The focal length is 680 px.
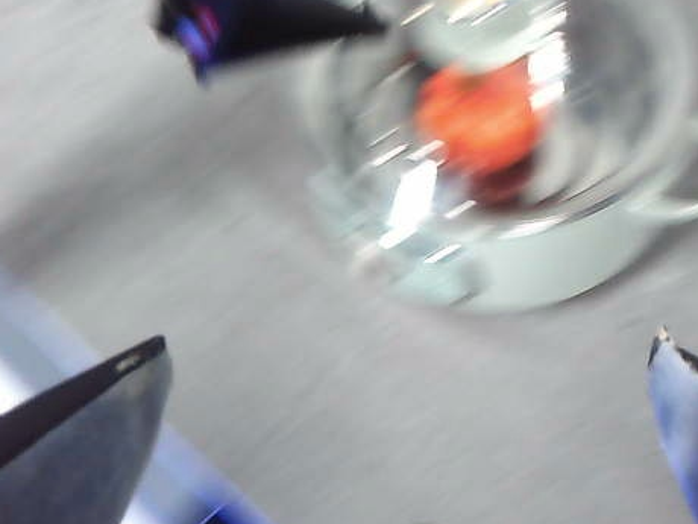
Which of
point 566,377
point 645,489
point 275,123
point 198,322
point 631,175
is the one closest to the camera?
point 631,175

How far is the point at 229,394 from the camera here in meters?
0.49

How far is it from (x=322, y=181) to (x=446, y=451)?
19.0cm

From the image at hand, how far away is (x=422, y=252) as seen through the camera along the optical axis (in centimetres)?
37.9

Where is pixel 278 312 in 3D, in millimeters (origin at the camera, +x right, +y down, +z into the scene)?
(-51, 36, 508)

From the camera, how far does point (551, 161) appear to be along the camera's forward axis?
485 millimetres

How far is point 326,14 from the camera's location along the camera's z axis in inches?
14.79

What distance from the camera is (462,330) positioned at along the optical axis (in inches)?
18.60

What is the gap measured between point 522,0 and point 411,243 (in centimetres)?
14.2

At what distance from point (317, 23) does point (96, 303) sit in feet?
0.95

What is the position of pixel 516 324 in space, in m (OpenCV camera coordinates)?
(0.115, 0.043, 0.466)

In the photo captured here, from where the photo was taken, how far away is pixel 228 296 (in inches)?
20.54

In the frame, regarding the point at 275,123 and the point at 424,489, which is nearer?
the point at 424,489

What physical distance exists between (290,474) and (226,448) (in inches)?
1.90

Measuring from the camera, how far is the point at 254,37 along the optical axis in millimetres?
362

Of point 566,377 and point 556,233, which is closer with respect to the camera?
point 556,233

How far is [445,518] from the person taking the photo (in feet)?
1.40

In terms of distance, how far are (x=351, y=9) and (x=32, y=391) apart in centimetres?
35.8

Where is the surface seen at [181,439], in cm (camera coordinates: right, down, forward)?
(-11.2, 12.0, 48.5)

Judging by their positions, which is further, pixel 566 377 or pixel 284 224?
pixel 284 224

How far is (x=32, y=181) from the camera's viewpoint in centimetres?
60.4

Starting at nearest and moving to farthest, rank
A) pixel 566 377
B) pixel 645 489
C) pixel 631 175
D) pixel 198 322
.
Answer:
1. pixel 631 175
2. pixel 645 489
3. pixel 566 377
4. pixel 198 322
